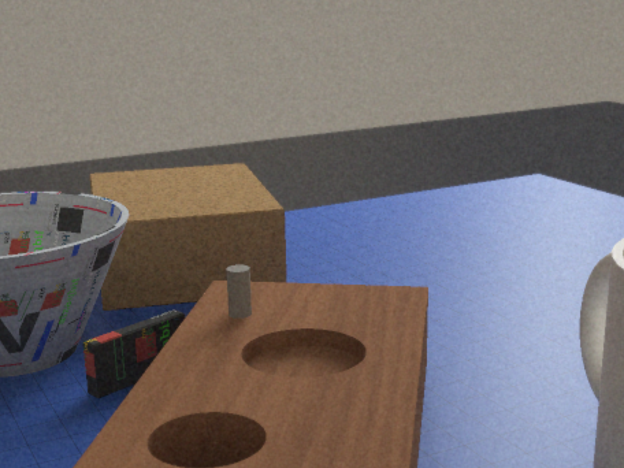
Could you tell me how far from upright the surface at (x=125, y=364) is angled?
Roughly 0°
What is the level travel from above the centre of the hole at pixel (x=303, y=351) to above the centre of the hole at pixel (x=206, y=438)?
Roughly 7 centimetres
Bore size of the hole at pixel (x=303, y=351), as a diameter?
Roughly 5 centimetres
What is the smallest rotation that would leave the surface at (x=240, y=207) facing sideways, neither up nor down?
Roughly 88°
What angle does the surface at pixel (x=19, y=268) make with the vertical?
Roughly 24°
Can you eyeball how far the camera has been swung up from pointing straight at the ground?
Roughly 74°
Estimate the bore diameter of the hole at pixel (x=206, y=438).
Roughly 4 centimetres
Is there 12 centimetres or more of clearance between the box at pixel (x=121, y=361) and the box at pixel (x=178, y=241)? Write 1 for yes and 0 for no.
0
